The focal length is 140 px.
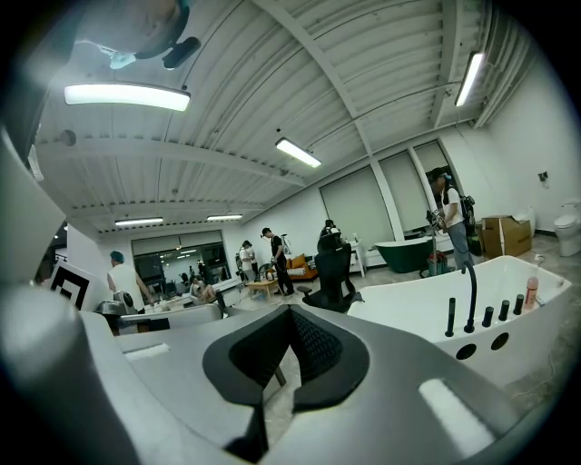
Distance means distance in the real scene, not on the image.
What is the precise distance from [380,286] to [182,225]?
5.561 metres

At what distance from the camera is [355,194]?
3.313m

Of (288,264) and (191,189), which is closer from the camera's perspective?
(191,189)

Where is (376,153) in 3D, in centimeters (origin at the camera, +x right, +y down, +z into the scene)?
(210.0, -199.8, 277.3)

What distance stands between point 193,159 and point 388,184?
3.913 meters

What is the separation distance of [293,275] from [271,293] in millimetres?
828

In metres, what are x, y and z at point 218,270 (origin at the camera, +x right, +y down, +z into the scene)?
(-2.814, 1.369, 4.829)

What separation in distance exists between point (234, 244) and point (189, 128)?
4.356 meters

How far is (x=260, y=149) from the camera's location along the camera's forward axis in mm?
2113

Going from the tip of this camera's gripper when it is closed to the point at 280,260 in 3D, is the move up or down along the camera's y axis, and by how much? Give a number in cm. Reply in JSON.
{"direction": "down", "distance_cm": 51.4}

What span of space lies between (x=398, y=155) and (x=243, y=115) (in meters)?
3.387

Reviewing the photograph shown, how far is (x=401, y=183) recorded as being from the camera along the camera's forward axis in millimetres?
2582

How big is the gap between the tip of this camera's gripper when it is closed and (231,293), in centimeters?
502.9

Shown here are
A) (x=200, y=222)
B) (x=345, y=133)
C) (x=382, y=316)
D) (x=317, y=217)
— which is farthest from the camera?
(x=200, y=222)

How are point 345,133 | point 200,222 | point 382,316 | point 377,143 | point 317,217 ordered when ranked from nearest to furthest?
point 382,316 < point 345,133 < point 377,143 < point 317,217 < point 200,222

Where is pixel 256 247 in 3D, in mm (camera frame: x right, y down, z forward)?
(-1473, 542, 5664)

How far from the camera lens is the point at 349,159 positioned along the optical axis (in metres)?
2.974

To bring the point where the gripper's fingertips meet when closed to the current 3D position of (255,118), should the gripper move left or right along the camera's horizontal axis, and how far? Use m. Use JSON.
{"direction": "left", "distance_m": 0.470}

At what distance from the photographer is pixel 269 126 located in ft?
5.515

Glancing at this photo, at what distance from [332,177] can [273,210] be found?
2.381 meters

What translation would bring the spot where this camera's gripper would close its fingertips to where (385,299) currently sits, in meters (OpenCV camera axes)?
(0.717, 0.435, 0.752)

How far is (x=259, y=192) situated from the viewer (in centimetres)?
386.1

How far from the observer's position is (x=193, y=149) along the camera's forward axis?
1.512 meters

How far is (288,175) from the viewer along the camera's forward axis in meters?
3.189

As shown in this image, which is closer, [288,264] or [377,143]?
[377,143]

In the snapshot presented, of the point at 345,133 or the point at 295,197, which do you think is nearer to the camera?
the point at 345,133

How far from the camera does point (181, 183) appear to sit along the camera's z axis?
86.34 inches
